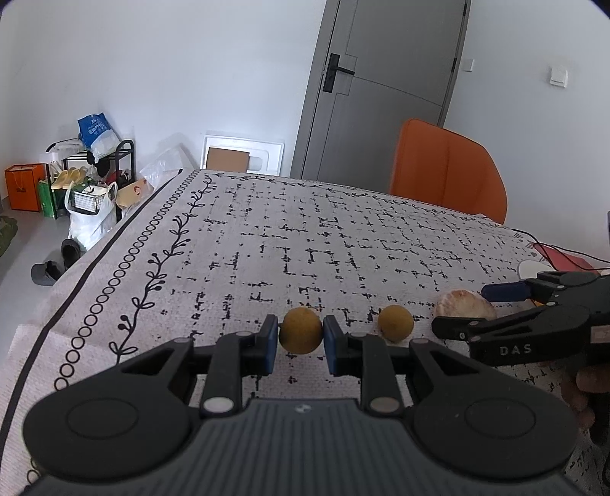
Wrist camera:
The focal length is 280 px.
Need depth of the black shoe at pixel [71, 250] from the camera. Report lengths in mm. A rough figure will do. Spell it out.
one thousand one hundred sixty-eight millimetres
